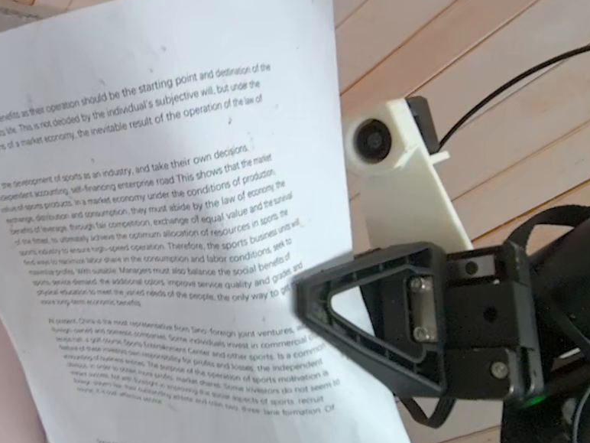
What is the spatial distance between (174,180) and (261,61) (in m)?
0.05

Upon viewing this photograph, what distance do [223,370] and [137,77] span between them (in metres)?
0.12

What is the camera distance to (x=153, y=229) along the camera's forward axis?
202 millimetres

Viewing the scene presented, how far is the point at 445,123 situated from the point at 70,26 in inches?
23.15

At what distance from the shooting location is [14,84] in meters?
0.18

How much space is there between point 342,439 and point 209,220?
110 mm

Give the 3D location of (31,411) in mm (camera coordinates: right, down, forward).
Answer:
(-178, 121, 313)

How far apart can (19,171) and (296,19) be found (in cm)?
12.6

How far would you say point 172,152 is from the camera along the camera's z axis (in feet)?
0.63

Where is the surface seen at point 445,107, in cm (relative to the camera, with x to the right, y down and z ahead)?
(17.3, -12.9, 70.2)

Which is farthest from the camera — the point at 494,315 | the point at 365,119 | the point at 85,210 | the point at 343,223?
the point at 365,119

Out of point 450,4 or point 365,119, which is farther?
point 450,4

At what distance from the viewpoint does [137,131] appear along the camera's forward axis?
18.8 cm

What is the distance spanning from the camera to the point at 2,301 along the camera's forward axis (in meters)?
0.23

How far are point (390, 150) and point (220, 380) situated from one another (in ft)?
0.45

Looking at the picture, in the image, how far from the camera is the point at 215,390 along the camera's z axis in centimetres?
22.9

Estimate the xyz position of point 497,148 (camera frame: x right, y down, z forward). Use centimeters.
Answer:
(22.7, -7.8, 68.6)

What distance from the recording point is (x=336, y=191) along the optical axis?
22.9 cm

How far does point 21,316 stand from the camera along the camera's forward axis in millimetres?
232

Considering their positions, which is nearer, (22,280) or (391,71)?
(22,280)

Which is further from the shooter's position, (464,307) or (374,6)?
(374,6)

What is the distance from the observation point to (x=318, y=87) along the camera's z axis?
0.22 metres

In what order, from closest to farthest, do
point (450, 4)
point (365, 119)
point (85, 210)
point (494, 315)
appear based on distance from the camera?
point (85, 210) → point (494, 315) → point (365, 119) → point (450, 4)
